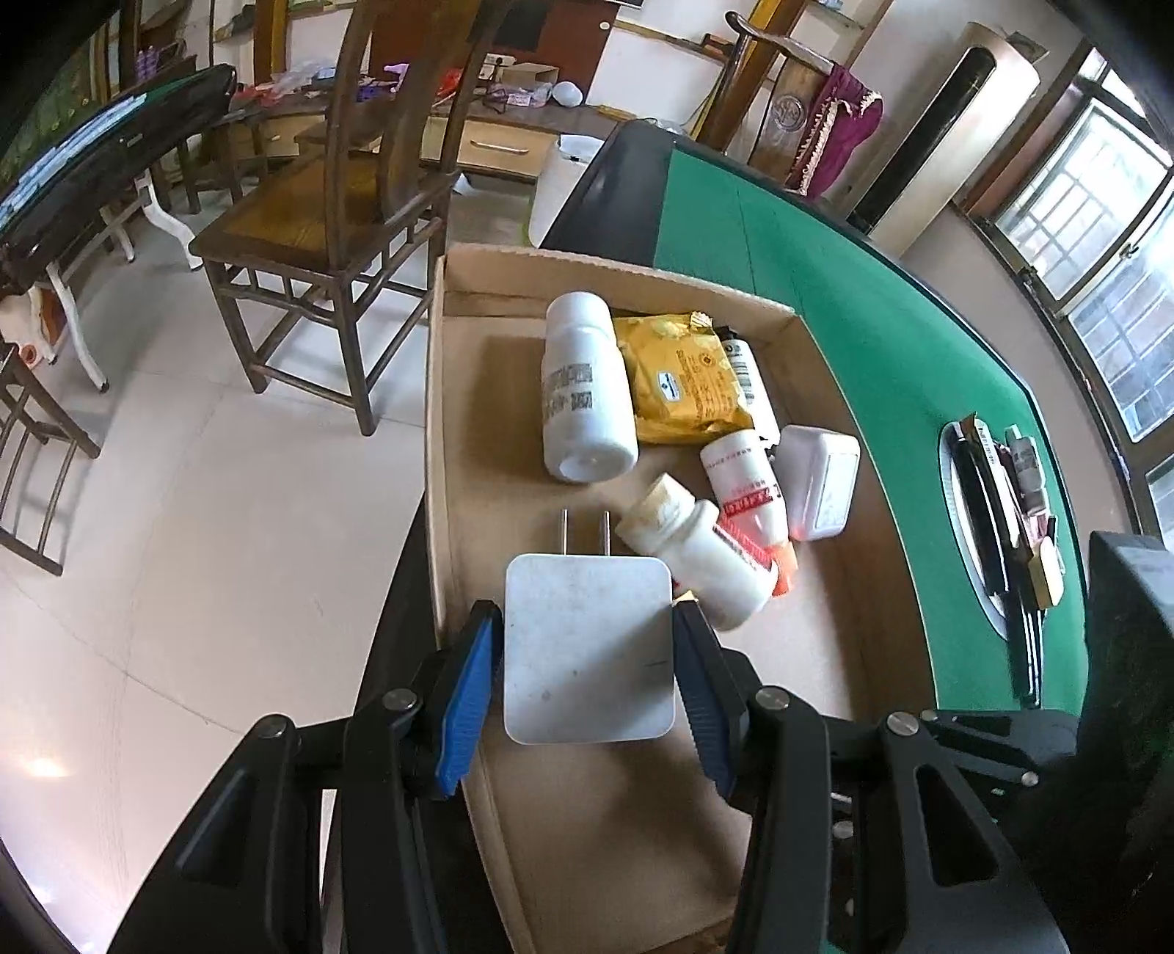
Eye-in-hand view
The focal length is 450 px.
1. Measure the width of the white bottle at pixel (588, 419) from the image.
~1.2 inches
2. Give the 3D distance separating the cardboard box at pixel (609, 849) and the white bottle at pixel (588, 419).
~6.0 inches
